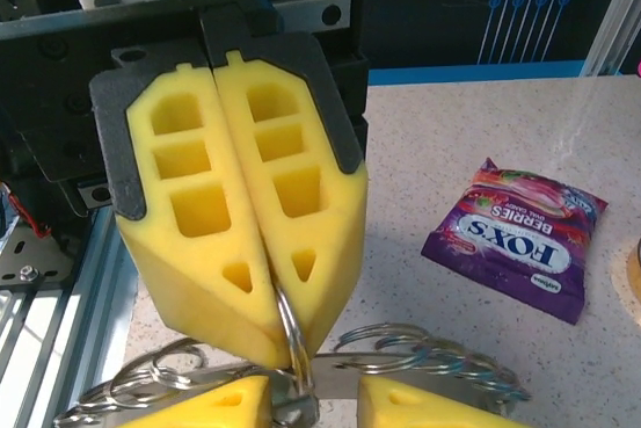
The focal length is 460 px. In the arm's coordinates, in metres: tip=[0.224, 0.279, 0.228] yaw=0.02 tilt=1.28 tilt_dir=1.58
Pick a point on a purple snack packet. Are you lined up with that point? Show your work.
Purple snack packet: at (518, 231)
Going straight down, the gripper lands at: (314, 399)
Gap right in the picture: about 0.192 m
Gap up in the picture: about 0.251 m
Picture right, in the arm's axes = (cos(yaw), sin(yaw)) = (cos(0.02), sin(0.02)) = (1.000, 0.020)
Picture up, in the arm's axes = (-sin(yaw), cos(yaw)) = (-0.020, 1.000)
Move = gap right * picture right + gap up * picture up = 0.192 * (1.000, 0.020) + 0.251 * (-0.020, 1.000) = (0.187, 0.255) m
New position = tip + move = (0.224, 0.279) + (0.187, 0.255) = (0.411, 0.534) m
Length of the move = sqrt(0.187^2 + 0.255^2) = 0.316 m
Lined up (within 0.02 m)? 0.316 >= 0.02, so no
